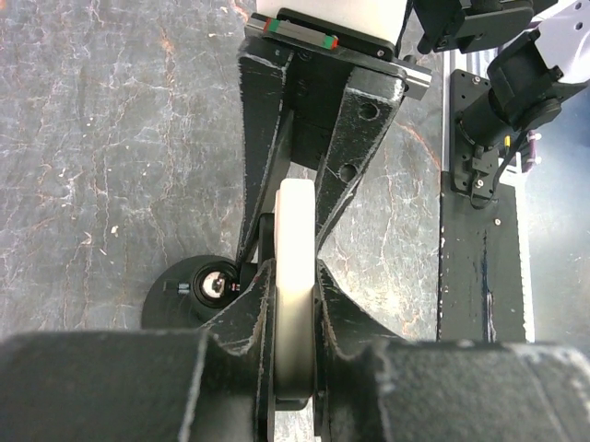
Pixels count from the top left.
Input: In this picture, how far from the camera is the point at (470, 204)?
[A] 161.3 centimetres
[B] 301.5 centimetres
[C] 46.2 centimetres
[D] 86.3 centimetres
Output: C
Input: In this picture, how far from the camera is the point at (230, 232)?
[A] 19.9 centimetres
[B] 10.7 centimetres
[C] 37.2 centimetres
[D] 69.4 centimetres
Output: C
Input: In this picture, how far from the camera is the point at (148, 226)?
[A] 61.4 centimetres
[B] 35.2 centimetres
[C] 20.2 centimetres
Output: B
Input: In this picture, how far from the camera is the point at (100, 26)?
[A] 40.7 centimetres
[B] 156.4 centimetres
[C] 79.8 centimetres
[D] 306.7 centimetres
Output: A
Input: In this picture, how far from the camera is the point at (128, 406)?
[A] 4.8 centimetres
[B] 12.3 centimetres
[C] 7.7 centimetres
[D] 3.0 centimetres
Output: D
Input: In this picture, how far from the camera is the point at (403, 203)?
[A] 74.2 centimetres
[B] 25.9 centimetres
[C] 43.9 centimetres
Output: C
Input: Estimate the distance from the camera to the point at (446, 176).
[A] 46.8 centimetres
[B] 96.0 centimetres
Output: A
